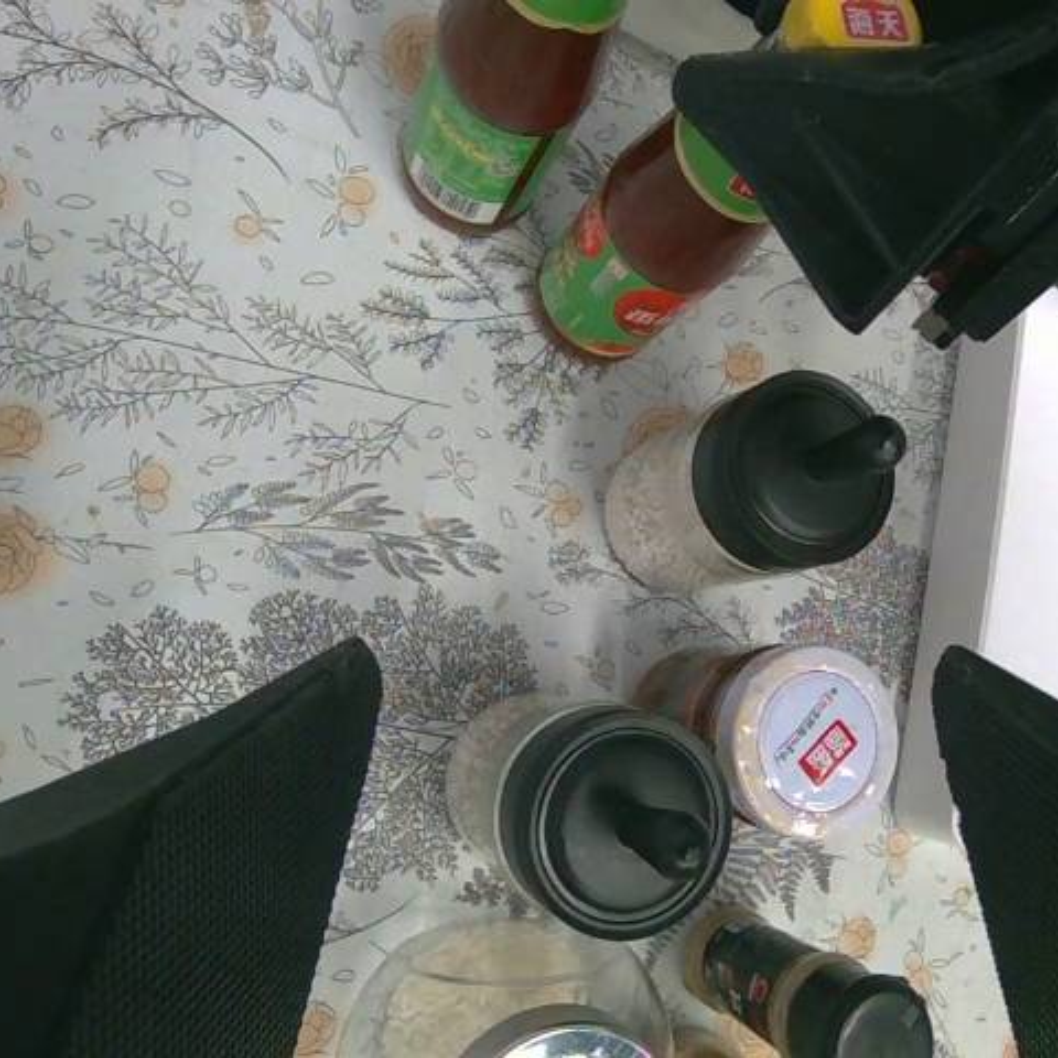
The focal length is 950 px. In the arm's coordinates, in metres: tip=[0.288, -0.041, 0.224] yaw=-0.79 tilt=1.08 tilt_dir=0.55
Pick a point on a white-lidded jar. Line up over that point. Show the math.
White-lidded jar: pixel (787, 706)
Spot straight below the gripper: (431, 677)
Gap right in the image ≈ 0.093 m
Gap up in the image ≈ -0.009 m
Image right, in the arm's axes = (cos(yaw), sin(yaw)) = (cos(-0.79), sin(-0.79)) = (0.704, -0.710)
Image up, in the arm's axes = (-sin(yaw), cos(yaw)) = (0.710, 0.704)
Move = gap right × image right + gap up × image up = 0.093 × (0.704, -0.710) + (-0.009) × (0.710, 0.704) = (0.059, -0.072) m
New position = tip + move = (0.288, -0.041) + (0.059, -0.072) = (0.347, -0.113) m
Length of the move = √(0.059² + (-0.072)²) = 0.093 m
Lined up already (within 0.02 m)? 0.093 ≥ 0.02, so no
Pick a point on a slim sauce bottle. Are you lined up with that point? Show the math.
Slim sauce bottle: pixel (521, 49)
Spot straight below the gripper: (431, 677)
Gap right in the image ≈ -0.002 m
Gap up in the image ≈ 0.173 m
Image right, in the arm's axes = (cos(yaw), sin(yaw)) = (cos(-0.79), sin(-0.79)) = (0.704, -0.710)
Image up, in the arm's axes = (-sin(yaw), cos(yaw)) = (0.710, 0.704)
Move = gap right × image right + gap up × image up = -0.002 × (0.704, -0.710) + 0.173 × (0.710, 0.704) = (0.121, 0.123) m
New position = tip + move = (0.288, -0.041) + (0.121, 0.123) = (0.409, 0.082) m
Length of the move = √(0.121² + 0.123²) = 0.173 m
Lined up (within 0.02 m)? 0.173 ≥ 0.02, so no
